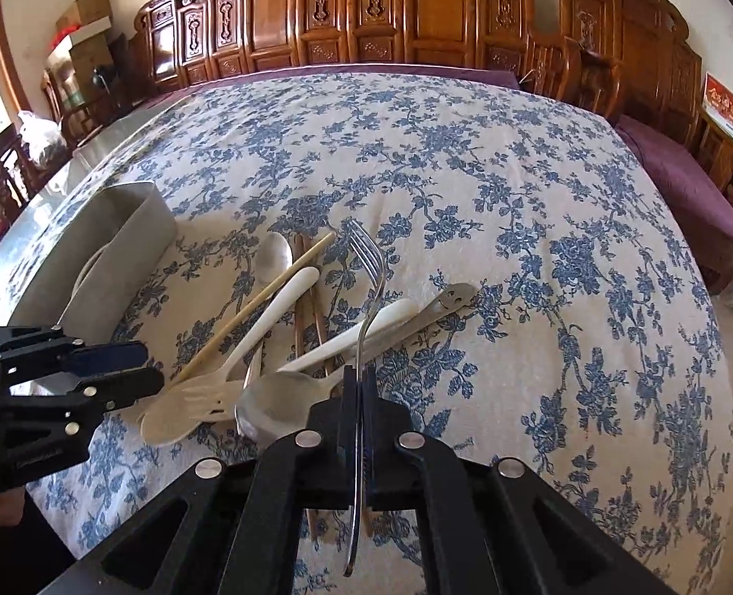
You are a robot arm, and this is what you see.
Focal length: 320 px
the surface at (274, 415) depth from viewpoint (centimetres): 15
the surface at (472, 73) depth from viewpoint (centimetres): 85
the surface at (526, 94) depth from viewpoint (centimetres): 46
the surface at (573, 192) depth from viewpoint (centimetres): 27
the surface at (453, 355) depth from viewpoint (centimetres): 18
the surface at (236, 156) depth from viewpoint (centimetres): 34
